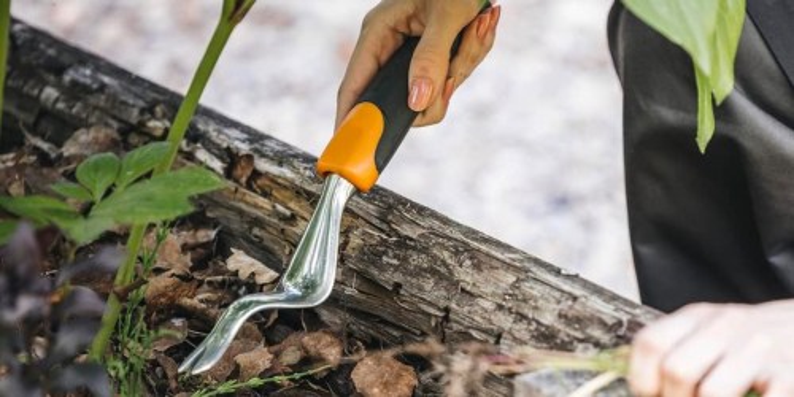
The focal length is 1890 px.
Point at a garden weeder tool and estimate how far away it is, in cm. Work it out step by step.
Location: (323, 227)
Opposite edges: (202, 370), (459, 37)
Size in pixels = √((459 − 202)² + (370 − 37)²) = 421 px
Actual size ≈ 28.0 cm
Depth = focal length × actual size / size in pixels = 1890 × 28.0 / 421 = 125.7 cm
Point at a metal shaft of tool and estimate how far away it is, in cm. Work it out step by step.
Location: (294, 280)
Opposite edges: (199, 372), (354, 188)
Size in pixels = √((354 − 199)² + (372 − 188)²) = 241 px
Actual size ≈ 16.0 cm
Depth = focal length × actual size / size in pixels = 1890 × 16.0 / 241 = 125.5 cm
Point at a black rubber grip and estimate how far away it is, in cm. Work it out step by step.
Location: (393, 100)
Opposite edges: (381, 172), (405, 38)
Size in pixels = √((405 − 381)² + (172 − 38)²) = 136 px
Actual size ≈ 9.3 cm
Depth = focal length × actual size / size in pixels = 1890 × 9.3 / 136 = 129.2 cm
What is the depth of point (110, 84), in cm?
152.5
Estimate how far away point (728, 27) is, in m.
0.990
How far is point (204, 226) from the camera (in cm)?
144.6
